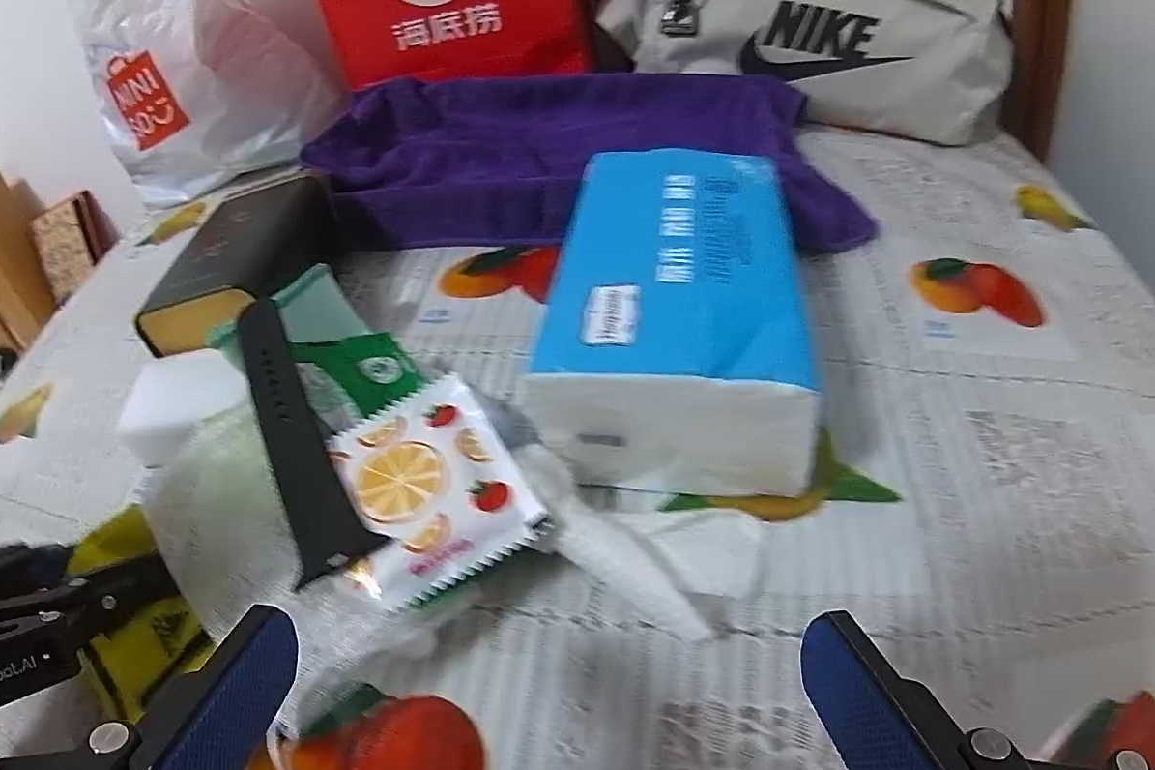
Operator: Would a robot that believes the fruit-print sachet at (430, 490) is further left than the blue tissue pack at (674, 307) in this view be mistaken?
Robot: No
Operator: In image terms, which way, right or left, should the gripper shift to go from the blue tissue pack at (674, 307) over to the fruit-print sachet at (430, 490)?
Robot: Left
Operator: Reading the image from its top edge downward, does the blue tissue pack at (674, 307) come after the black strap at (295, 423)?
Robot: No
